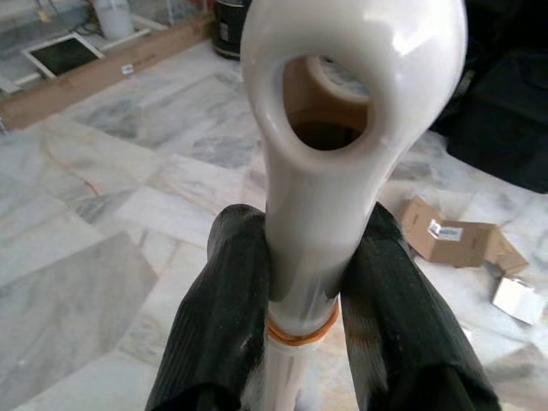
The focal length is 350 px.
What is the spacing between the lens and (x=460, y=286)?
0.884 m

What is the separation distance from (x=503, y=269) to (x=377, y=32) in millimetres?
993

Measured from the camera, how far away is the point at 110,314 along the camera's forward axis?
2.703ft

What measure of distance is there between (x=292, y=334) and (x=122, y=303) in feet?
2.799

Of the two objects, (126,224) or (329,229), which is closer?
(329,229)

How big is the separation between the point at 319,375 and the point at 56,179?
0.963 meters

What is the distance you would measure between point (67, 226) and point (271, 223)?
1.073 metres

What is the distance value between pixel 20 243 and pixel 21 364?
32.4cm

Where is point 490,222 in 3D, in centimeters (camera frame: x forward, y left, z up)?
(102.6, -63.1, -5.2)

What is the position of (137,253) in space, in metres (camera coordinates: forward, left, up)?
(0.921, 0.368, -0.131)

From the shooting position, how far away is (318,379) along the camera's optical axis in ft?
2.423

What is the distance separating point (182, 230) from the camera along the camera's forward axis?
96.8 centimetres

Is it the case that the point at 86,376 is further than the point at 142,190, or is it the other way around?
the point at 142,190

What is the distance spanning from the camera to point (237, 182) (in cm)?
108.8

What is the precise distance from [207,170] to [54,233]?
0.463 meters

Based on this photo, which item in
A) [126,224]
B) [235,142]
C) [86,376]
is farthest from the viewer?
[235,142]

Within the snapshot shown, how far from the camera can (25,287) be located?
0.860m

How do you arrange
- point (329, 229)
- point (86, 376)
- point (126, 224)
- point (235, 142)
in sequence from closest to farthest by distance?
point (329, 229)
point (86, 376)
point (126, 224)
point (235, 142)

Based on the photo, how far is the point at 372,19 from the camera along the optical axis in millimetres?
78

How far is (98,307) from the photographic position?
833 mm

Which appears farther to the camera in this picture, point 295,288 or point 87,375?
point 87,375

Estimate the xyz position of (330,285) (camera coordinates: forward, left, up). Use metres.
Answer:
(0.085, -0.013, -0.020)

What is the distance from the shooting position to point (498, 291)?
86.5 centimetres
